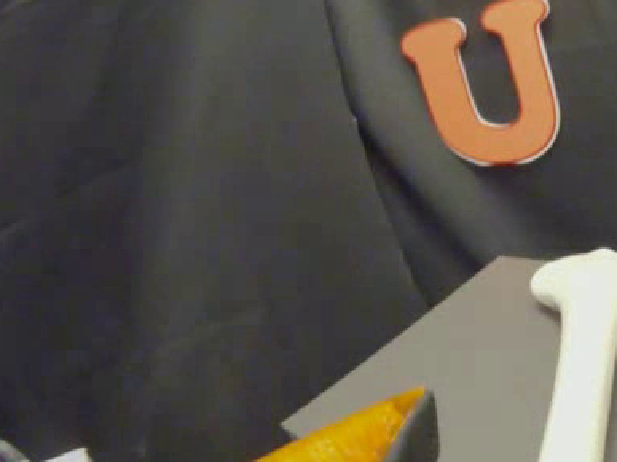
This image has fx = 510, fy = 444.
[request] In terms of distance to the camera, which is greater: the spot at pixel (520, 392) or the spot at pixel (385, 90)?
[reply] spot at pixel (385, 90)
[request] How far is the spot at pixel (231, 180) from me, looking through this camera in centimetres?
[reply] 93.6
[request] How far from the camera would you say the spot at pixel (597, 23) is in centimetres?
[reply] 57.1
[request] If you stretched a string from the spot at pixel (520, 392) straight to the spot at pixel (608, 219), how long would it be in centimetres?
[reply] 52.4
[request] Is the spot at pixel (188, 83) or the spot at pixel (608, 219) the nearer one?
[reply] spot at pixel (608, 219)
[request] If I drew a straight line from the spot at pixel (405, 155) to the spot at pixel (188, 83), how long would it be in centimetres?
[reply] 43.8
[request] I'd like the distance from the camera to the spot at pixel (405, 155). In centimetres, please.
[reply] 92.7
